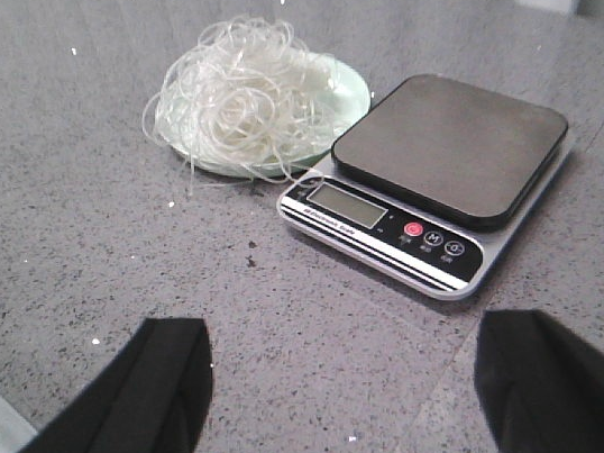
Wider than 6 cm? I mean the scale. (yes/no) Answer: Yes.
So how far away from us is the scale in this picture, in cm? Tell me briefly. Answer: I'd say 37.7 cm.
